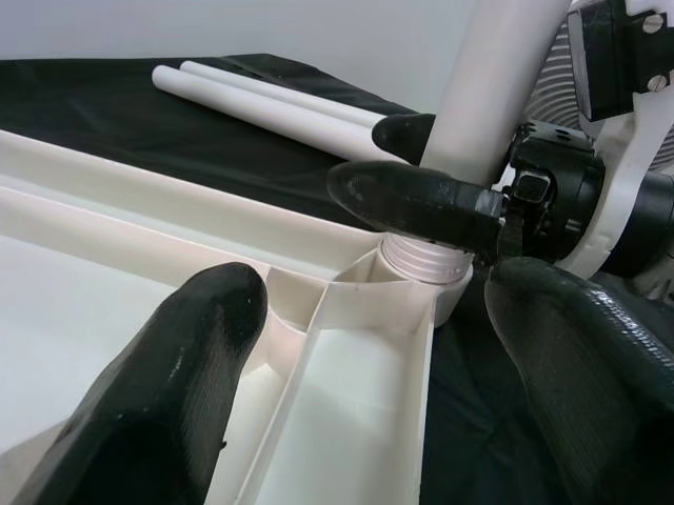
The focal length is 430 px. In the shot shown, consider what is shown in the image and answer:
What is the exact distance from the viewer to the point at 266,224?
0.761 ft

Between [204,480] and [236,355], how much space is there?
0.022 m

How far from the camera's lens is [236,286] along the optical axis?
0.278ft

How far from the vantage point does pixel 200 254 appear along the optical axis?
8.34 inches

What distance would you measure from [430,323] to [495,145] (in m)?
0.088

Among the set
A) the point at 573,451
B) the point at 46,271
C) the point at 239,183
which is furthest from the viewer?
the point at 239,183

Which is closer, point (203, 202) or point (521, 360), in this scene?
point (521, 360)

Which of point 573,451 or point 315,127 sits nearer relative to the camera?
point 573,451

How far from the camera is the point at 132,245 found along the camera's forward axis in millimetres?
217

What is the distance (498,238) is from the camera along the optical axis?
148mm

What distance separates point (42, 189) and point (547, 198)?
0.270 meters

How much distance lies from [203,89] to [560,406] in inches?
15.66

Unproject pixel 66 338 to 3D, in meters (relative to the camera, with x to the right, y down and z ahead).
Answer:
(-0.123, 0.039, 0.190)

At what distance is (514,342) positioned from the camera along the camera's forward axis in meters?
0.090

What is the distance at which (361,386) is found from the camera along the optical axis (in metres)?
0.193

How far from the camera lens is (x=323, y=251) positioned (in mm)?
234

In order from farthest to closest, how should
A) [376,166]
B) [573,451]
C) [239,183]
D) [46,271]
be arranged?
1. [239,183]
2. [46,271]
3. [376,166]
4. [573,451]

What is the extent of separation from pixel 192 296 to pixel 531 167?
131mm

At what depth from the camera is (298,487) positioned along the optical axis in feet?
0.500

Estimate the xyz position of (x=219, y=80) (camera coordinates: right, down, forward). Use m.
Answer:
(-0.114, -0.162, 0.399)

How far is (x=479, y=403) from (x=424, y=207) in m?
0.110

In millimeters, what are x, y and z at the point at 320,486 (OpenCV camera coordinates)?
(-7, 86, 155)

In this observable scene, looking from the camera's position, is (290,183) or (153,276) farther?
(290,183)
